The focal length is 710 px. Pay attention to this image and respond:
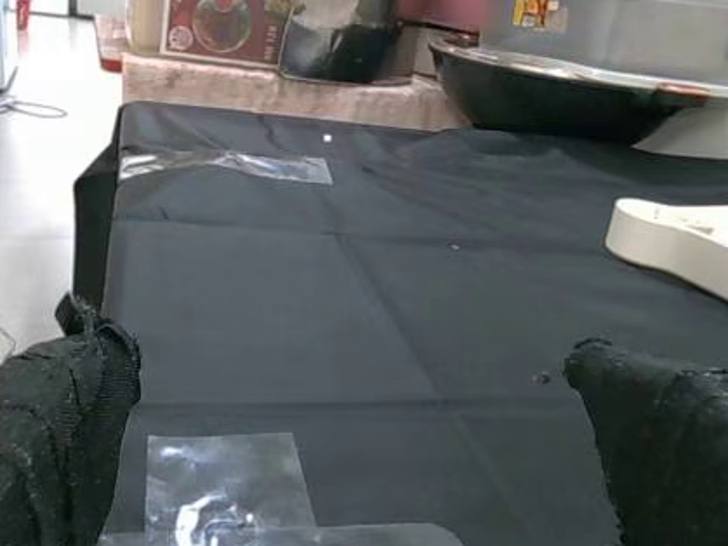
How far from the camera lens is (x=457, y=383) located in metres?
0.34

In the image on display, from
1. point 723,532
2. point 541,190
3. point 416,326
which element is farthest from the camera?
point 541,190

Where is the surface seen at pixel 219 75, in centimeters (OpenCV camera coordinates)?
(-22.1, -30.2, 106.3)

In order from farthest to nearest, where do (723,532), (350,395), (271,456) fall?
(350,395) → (271,456) → (723,532)

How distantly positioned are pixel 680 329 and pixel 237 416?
0.980 feet

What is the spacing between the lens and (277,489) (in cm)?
24.9

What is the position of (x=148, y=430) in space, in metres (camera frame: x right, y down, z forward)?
(-0.083, 0.060, 0.264)

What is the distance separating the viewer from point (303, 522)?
0.774ft

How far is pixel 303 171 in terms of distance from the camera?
60.5 centimetres

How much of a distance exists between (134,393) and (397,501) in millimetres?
175

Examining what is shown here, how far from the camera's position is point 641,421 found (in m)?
0.09

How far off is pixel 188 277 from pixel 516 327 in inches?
7.35

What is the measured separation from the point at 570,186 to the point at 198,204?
1.269ft

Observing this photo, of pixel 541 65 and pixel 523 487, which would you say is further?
pixel 541 65

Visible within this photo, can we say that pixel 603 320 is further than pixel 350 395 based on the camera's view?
Yes

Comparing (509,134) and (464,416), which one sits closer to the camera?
(464,416)

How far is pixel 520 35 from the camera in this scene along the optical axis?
97.5 cm

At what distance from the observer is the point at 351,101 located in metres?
1.14

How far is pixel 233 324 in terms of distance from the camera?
349 mm

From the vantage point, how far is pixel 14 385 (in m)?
0.08

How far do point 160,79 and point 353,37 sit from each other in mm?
313

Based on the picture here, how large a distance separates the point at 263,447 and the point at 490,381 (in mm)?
126

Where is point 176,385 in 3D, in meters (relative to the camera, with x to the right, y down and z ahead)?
(-0.080, 0.048, 0.295)
